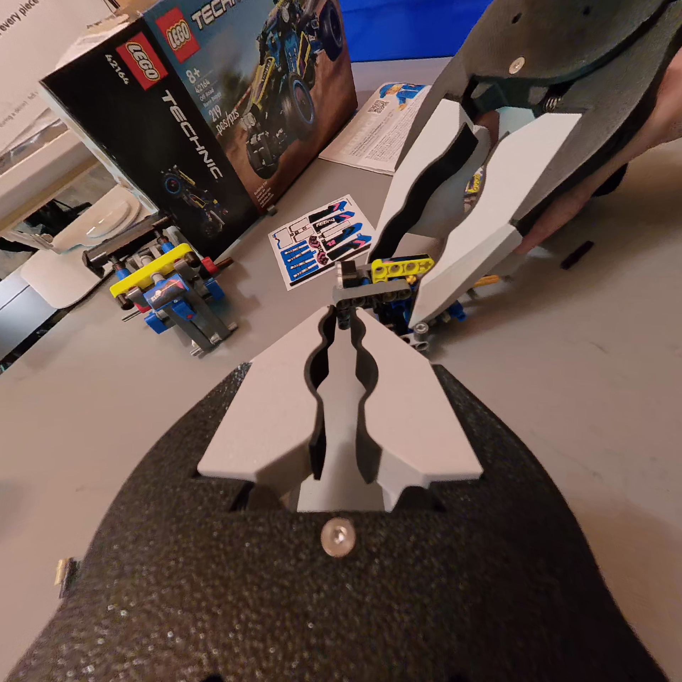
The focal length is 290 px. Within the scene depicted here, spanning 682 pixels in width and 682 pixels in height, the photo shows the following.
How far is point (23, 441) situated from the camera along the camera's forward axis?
0.739ft

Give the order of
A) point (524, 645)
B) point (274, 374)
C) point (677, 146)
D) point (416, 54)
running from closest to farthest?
point (524, 645) → point (274, 374) → point (677, 146) → point (416, 54)

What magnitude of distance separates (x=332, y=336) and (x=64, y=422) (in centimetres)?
24.2

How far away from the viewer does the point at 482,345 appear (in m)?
0.167

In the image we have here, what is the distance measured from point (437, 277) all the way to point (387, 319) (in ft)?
0.116

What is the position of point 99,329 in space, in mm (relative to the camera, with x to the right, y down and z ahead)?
(-226, -10, 269)

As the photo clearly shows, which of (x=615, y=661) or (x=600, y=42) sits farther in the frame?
(x=600, y=42)

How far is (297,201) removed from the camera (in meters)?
0.284

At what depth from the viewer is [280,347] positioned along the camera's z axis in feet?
0.341

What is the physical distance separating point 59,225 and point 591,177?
1.982m

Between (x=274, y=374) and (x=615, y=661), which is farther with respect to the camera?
(x=274, y=374)

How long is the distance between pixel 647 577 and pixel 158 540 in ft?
0.546

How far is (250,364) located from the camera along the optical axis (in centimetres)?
9.7

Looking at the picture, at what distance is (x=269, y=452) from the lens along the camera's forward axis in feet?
0.224

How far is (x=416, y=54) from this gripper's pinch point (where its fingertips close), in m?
0.413

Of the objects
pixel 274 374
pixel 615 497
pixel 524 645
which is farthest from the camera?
pixel 615 497

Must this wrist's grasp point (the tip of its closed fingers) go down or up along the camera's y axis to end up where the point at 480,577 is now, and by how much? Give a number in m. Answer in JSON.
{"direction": "down", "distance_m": 0.052}

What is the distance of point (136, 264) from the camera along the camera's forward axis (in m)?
0.197

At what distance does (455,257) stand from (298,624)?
0.133 meters

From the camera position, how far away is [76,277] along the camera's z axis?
0.320 metres

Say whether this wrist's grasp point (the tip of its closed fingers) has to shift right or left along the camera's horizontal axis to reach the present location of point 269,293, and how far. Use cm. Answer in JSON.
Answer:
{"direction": "left", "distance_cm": 5.9}

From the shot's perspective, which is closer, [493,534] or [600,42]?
[493,534]

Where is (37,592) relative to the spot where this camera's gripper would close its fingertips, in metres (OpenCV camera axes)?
(-0.175, 0.159, 0.012)

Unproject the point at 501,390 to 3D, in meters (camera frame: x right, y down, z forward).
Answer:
(0.085, 0.026, 0.152)

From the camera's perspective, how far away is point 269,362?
9.7 centimetres

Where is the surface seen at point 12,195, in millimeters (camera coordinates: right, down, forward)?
(-239, -106, 209)

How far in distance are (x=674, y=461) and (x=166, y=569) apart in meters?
0.185
